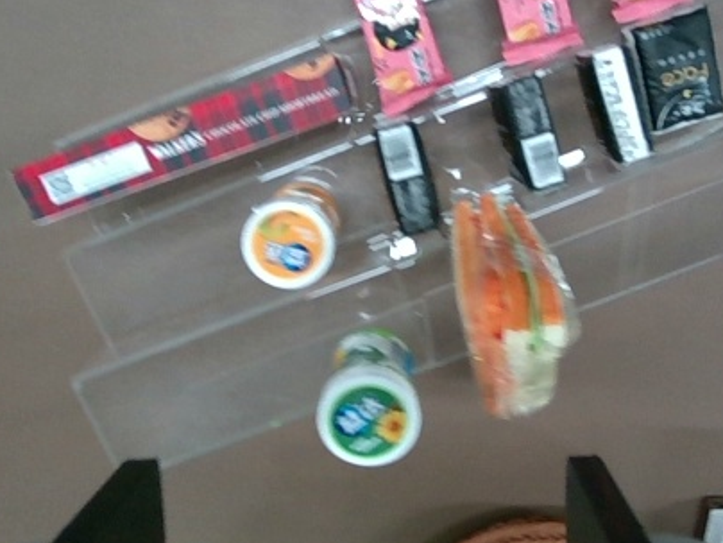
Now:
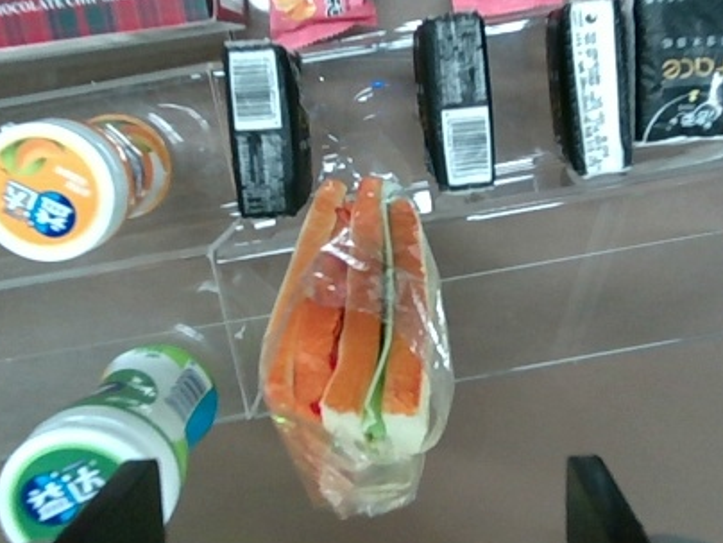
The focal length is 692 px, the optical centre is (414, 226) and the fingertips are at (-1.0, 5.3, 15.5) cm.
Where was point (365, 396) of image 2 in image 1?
[529, 321]
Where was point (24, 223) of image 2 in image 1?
[279, 266]
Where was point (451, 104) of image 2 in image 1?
[527, 135]
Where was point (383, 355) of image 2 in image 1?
[531, 296]
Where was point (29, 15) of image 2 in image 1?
[236, 132]
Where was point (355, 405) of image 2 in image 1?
[525, 326]
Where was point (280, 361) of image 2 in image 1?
[475, 311]
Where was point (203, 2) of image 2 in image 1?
[346, 99]
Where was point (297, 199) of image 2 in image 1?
[438, 217]
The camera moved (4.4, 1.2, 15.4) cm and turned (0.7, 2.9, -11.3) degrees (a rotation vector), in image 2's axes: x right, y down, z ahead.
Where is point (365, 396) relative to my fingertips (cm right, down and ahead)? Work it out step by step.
In image 1: (529, 321)
Lens distortion: small
Corrected for the turn = (529, 321) rotated by (-0.7, -2.9, 11.3) degrees = (472, 346)
Parallax in x = 472 − 365 = 107 px
Pixels from centre = 472 − 414 = 58 px
Depth = (focal length × move right − pixels from centre × move ahead) / parallax = (692 × 4.4 − 58 × 15.4) / 107 = (3044.8 − 893.2) / 107 = 2151.6 / 107 = 20.1 cm
Right of the camera = (x − centre x) × depth / focal length = (365 − 414) × 20.1 / 692 = -1.4 cm
Down from the camera = (y − centre y) × depth / focal length = (396 − 226) × 20.1 / 692 = 4.9 cm
From the fingertips = (right, down, depth) − fingertips = (-1.4, 4.9, 20.1) − (-1.0, 5.3, 15.5) = (-0.4, -0.4, 4.6) cm
Between the fingers? no
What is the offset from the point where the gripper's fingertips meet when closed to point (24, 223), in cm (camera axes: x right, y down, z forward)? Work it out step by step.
In image 1: (279, 266)
Lens distortion: small
Corrected for the turn = (279, 266) rotated by (-0.7, -2.9, 11.3) degrees = (236, 244)
Parallax in x = 236 − 24 = 212 px
Pixels from centre = 236 − 414 = -178 px
Depth = (focal length × move right − pixels from centre × move ahead) / parallax = (692 × 4.4 − (-178) × 15.4) / 212 = (3044.8 − (-2741.2)) / 212 = 5786 / 212 = 27.3 cm
Right of the camera = (x − centre x) × depth / focal length = (24 − 414) × 27.3 / 692 = -15.4 cm
Down from the camera = (y − centre y) × depth / focal length = (223 − 226) × 27.3 / 692 = -0.1 cm
From the fingertips = (right, down, depth) − fingertips = (-15.4, -0.1, 27.3) − (-1.0, 5.3, 15.5) = (-14.4, -5.4, 11.8) cm
Between the fingers? no
